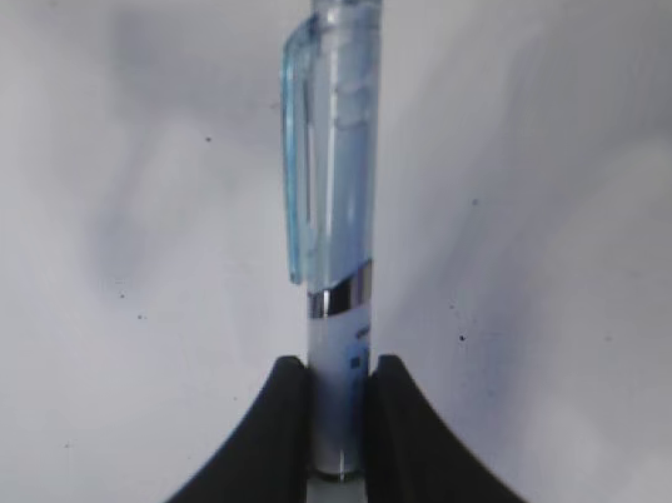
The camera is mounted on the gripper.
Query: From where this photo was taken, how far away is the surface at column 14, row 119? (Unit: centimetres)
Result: 17.3 cm.
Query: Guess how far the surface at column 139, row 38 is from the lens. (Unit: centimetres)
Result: 16.4 cm.
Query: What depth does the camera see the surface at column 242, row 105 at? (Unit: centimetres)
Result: 16.4 cm.
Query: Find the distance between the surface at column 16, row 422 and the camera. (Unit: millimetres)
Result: 196 mm.
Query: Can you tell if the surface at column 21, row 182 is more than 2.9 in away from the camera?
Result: Yes.
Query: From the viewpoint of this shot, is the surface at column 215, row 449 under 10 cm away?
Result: No.
